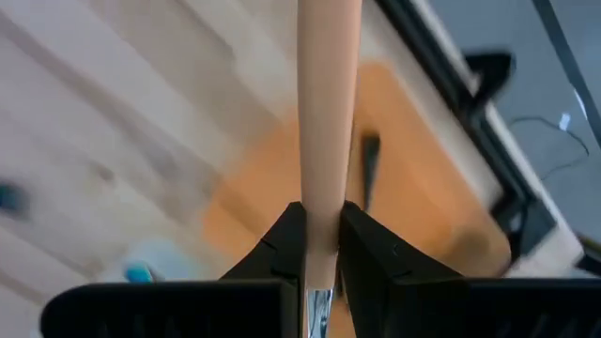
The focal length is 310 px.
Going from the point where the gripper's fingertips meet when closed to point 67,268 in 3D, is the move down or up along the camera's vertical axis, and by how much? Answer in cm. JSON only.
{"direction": "down", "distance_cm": 7.0}

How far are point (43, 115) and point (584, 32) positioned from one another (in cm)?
201.3

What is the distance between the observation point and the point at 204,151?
0.893ft

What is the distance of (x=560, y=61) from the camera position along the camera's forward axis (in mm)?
1413

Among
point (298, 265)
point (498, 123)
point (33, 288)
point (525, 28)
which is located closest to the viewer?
point (298, 265)

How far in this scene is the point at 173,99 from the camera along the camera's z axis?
0.256 m

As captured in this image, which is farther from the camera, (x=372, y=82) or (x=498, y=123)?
(x=498, y=123)

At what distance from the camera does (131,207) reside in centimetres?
26.7

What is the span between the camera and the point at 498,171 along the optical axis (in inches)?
13.78

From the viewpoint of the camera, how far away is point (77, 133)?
24.4 cm

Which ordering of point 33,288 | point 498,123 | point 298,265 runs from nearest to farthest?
1. point 298,265
2. point 33,288
3. point 498,123

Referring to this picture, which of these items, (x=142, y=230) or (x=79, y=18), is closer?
(x=79, y=18)

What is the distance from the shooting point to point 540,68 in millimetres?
1392

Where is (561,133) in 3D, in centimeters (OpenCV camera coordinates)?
(130.0, -16.2, 150.3)

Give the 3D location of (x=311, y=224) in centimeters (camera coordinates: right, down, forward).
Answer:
(0.4, 2.0, 10.4)

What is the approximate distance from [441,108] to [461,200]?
11.1 cm

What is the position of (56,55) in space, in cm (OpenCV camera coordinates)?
(-18.3, -8.4, 23.0)

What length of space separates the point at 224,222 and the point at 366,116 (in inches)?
6.72

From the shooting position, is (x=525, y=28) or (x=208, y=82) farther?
(x=525, y=28)

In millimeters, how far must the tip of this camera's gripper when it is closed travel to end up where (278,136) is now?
185

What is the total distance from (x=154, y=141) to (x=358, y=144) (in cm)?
18.7

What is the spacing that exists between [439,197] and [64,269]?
0.375 m

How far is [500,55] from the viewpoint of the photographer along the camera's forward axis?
0.302 meters

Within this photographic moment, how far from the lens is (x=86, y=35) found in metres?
0.232

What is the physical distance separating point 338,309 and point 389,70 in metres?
0.257

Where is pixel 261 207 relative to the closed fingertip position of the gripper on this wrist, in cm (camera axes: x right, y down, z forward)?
(-4.7, 2.1, 18.7)

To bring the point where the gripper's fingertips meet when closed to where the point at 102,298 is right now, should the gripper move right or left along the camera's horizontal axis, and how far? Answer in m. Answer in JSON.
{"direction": "left", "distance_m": 0.032}
